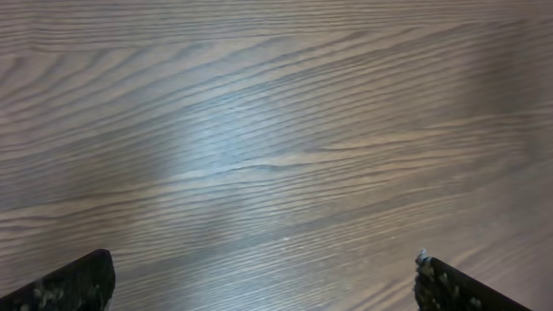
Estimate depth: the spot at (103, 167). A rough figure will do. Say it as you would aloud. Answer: Two hundred sixty-five millimetres
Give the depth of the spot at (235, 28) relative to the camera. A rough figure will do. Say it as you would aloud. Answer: Three hundred eight millimetres
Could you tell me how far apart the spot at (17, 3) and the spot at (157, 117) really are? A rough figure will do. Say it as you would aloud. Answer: One hundred forty-three millimetres
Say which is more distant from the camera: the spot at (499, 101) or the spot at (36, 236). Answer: The spot at (499, 101)
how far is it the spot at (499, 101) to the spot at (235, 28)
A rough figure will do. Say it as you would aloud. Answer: Three hundred fifty-eight millimetres
